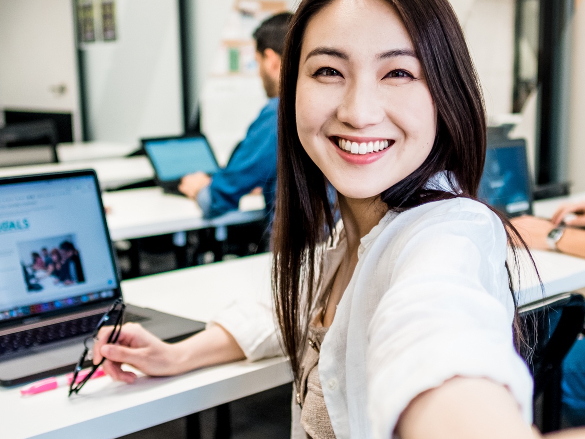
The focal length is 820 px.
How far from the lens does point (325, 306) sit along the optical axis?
112cm

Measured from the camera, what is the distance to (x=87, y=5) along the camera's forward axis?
5.89m

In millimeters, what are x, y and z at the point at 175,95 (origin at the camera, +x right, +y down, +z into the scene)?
(-740, -782, 5319)

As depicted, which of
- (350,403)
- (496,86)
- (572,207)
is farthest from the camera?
(496,86)

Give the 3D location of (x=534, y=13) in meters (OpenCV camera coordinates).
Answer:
(1.09, -0.92, 3.71)

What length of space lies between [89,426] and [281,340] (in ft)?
1.09

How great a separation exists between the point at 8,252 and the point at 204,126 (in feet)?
12.3

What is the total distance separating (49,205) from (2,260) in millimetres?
135

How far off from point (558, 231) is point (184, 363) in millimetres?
1314

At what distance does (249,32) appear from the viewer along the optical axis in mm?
4933

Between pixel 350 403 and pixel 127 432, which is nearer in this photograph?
pixel 350 403

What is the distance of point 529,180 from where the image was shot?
2.75 meters

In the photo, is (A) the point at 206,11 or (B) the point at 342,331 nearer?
(B) the point at 342,331

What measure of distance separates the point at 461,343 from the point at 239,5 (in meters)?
4.57

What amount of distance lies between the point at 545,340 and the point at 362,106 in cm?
56

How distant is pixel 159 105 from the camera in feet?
17.9

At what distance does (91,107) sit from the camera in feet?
20.3

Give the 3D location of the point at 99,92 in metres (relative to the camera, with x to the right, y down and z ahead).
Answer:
(-1.40, -0.91, 6.08)

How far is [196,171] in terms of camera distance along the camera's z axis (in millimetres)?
3473

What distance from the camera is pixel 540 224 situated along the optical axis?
91.1 inches

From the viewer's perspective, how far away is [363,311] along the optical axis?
0.83 metres

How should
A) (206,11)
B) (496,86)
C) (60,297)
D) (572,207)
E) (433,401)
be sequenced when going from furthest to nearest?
(206,11), (496,86), (572,207), (60,297), (433,401)

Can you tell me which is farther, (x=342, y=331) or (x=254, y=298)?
(x=254, y=298)
